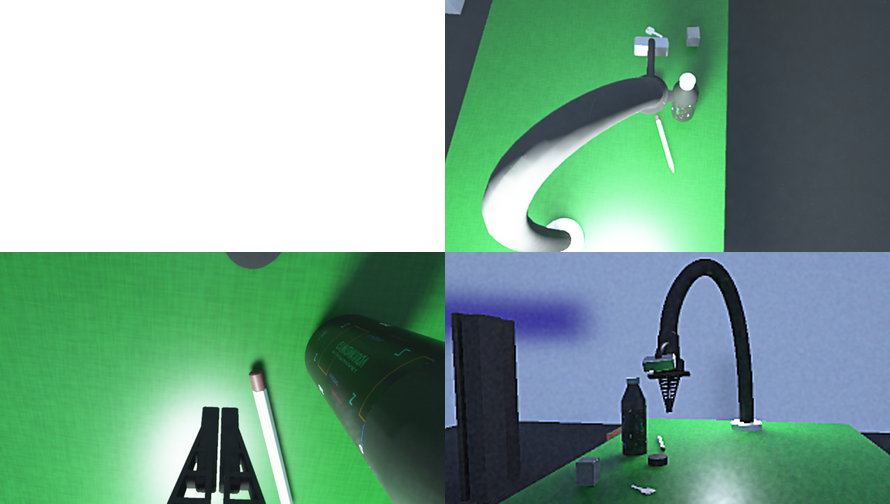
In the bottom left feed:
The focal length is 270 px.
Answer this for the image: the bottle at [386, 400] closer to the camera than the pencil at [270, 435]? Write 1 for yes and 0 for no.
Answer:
1
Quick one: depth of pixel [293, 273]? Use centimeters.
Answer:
17
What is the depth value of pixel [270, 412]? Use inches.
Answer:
8
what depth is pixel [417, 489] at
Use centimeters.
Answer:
7
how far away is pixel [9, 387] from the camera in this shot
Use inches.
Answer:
9
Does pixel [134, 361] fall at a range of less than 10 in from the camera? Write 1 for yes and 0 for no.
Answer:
1
